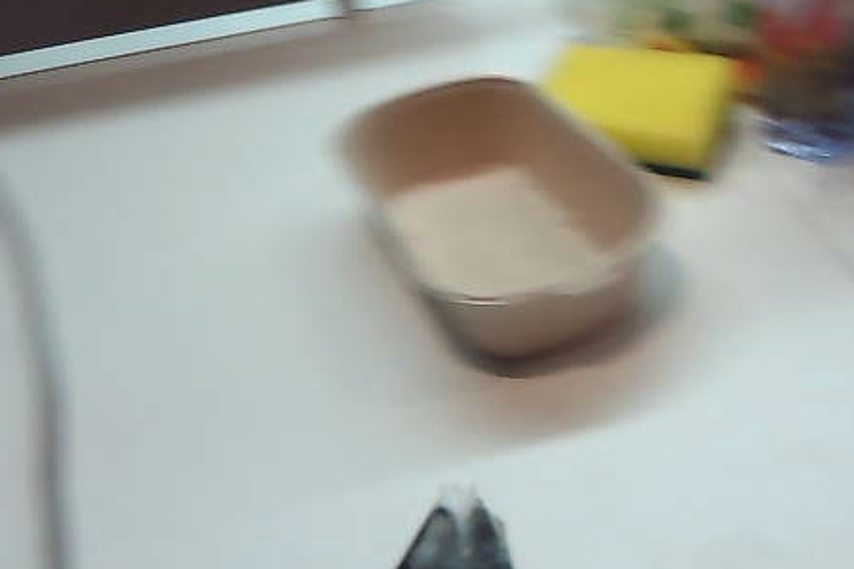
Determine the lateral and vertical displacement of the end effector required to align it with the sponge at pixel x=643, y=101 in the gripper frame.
right 2.3 inches, then down 4.6 inches
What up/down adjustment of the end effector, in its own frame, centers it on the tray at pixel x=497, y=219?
down 6.4 inches
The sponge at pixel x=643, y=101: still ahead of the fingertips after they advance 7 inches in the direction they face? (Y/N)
Y
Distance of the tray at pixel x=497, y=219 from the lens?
17.3 inches
